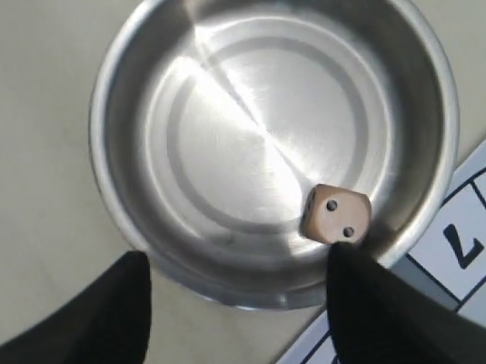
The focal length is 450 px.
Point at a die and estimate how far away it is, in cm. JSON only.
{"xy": [337, 213], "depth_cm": 22.4}
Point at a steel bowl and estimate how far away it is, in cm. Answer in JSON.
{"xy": [249, 91], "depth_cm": 25.9}
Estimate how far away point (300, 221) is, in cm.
25.5
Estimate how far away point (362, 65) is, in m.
0.254
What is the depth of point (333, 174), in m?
0.255
